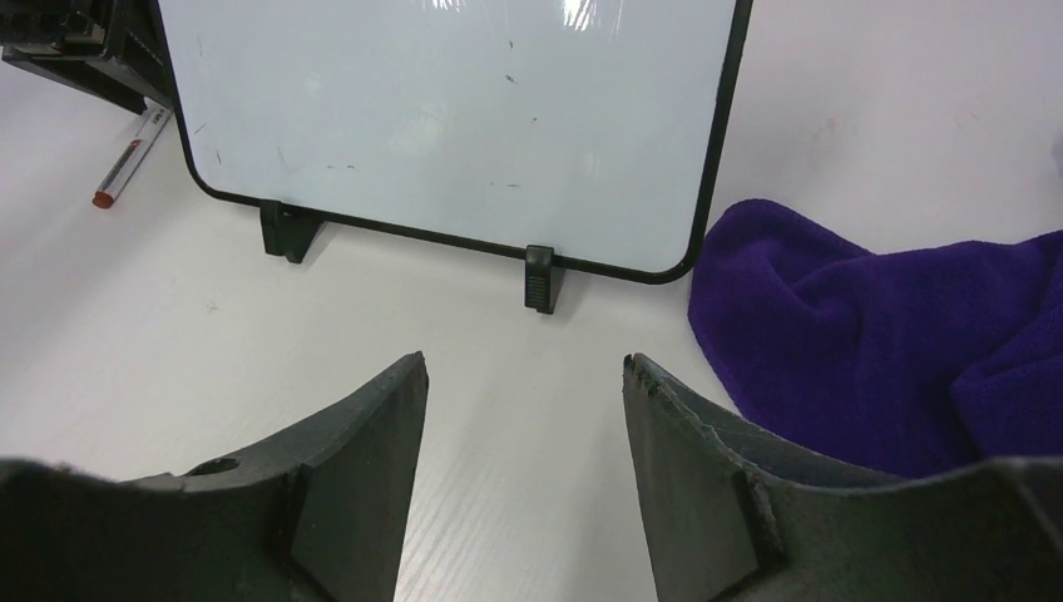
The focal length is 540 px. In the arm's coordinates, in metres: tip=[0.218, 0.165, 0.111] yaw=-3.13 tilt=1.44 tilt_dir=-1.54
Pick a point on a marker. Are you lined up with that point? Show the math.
Marker: at (123, 169)
Going straight down, the gripper lands at: (555, 465)
Error right in the picture ≈ -0.300 m
Error up in the picture ≈ 0.213 m
Picture right, in the arm's axes = (cos(yaw), sin(yaw)) = (cos(-3.13), sin(-3.13)) = (-1.000, -0.012)
Picture up, in the arm's axes = (-sin(yaw), cos(yaw)) = (0.012, -1.000)
Move = error right × picture right + error up × picture up = -0.300 × (-1.000, -0.012) + 0.213 × (0.012, -1.000) = (0.303, -0.209) m
Target = tip + move = (0.218, 0.165) + (0.303, -0.209) = (0.521, -0.044) m
Distance to move = √(0.303² + (-0.209)²) = 0.368 m
Lined up (within 0.02 m)? 0.368 ≥ 0.02, so no
